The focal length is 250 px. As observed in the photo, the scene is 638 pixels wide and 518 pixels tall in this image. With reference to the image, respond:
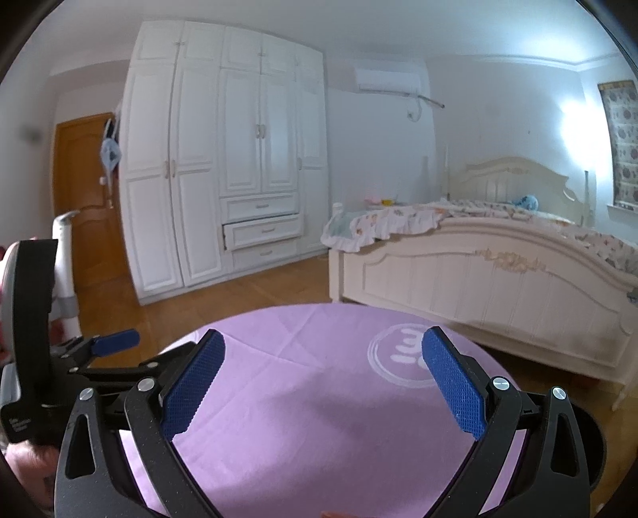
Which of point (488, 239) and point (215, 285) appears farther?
point (215, 285)

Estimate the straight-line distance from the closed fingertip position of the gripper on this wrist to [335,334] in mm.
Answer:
297

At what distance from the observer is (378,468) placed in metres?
0.177

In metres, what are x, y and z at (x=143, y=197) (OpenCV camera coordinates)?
(-1.349, -0.525, 1.469)

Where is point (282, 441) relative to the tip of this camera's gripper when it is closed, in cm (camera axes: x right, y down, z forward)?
(-4.3, 15.2, 8.4)

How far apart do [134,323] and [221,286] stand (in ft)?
2.786

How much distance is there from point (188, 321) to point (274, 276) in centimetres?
96.7

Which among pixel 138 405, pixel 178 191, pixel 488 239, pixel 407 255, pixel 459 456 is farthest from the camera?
pixel 178 191

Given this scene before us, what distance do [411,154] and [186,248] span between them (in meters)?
2.703

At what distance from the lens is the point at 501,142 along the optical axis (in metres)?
1.995

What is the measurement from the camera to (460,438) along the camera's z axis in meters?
0.190

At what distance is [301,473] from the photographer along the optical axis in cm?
17.5

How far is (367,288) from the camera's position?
53.33 inches

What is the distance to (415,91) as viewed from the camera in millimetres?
2328

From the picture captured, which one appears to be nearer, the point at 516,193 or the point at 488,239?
the point at 488,239

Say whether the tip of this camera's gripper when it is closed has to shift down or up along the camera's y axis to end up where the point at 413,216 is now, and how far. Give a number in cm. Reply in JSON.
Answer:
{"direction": "up", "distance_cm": 25.2}

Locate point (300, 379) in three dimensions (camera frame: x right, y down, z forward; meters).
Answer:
(-0.027, 0.155, 0.311)

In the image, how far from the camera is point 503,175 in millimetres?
2087

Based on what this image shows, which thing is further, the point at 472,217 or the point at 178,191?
the point at 178,191

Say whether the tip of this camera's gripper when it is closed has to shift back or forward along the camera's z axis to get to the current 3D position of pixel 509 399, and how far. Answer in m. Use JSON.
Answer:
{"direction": "back", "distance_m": 0.076}

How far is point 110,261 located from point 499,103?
473.4cm

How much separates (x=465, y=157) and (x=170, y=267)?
10.889 feet

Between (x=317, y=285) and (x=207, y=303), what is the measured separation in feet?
2.923

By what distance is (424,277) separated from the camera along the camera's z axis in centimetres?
108.2

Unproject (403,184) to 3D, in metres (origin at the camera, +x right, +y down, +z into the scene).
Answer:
(1.027, -1.011, 2.813)

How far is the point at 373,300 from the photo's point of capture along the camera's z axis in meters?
1.351

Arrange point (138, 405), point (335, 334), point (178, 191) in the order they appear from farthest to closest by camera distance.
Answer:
point (178, 191) → point (335, 334) → point (138, 405)
